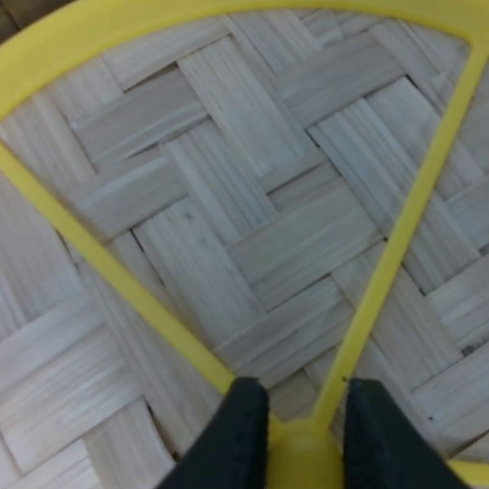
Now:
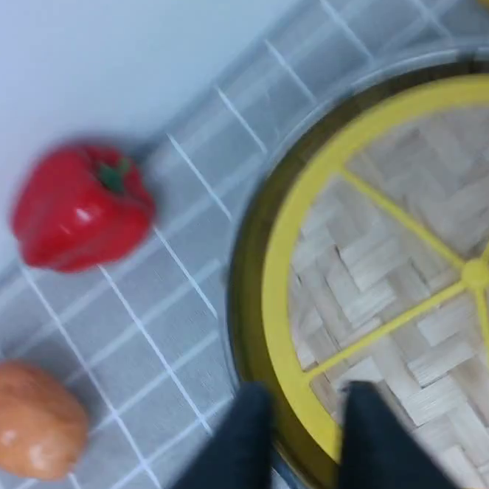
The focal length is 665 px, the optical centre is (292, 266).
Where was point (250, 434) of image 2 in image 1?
on the gripper
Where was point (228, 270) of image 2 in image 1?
out of view
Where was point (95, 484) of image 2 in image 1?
out of view
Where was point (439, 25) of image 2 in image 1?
out of view
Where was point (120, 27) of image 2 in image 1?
out of view
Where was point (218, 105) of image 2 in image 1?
out of view
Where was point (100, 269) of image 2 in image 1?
out of view
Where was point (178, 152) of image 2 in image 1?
out of view
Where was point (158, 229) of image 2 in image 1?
out of view
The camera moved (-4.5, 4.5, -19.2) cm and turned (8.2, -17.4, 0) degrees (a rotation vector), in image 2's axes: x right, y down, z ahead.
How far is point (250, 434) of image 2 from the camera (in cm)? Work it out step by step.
In image 1: it moves with the camera, so can't triangulate
Estimated depth ≈ 9.4 cm
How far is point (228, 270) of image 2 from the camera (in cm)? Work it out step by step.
In image 1: out of view, so can't triangulate
Estimated depth ≈ 35.1 cm
